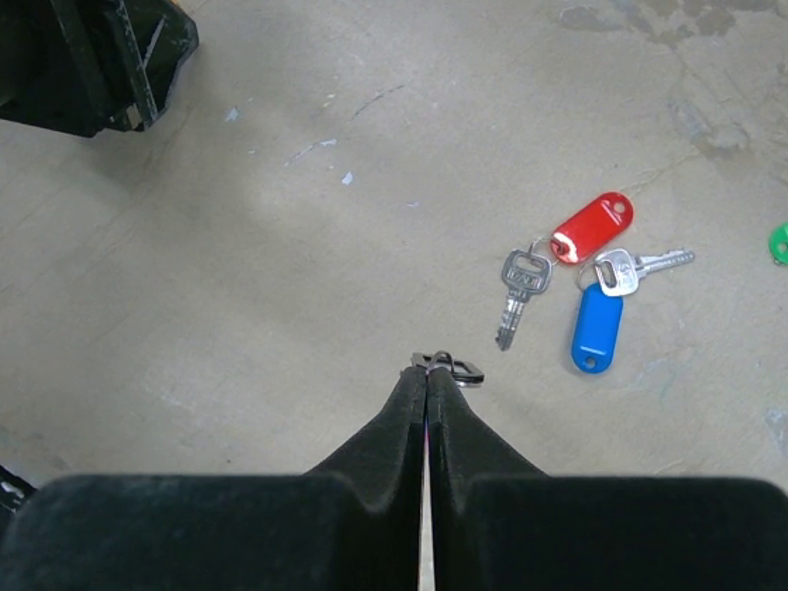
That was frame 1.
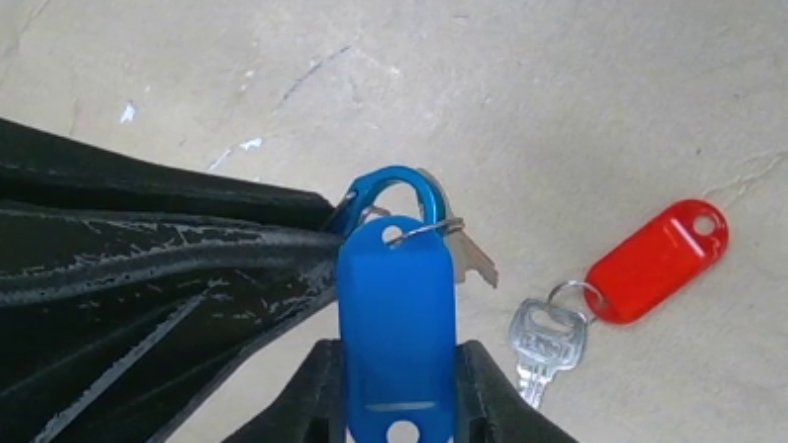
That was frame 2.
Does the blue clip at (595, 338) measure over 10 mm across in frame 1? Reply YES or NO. YES
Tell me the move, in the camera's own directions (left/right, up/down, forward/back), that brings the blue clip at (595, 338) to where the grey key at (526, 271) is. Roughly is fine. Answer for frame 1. 34 mm to the left; 34 mm up; 7 mm forward
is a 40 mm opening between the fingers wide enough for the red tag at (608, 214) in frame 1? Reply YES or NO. YES
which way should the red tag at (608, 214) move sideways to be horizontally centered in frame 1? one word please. left
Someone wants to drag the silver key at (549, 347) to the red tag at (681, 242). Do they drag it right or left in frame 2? right
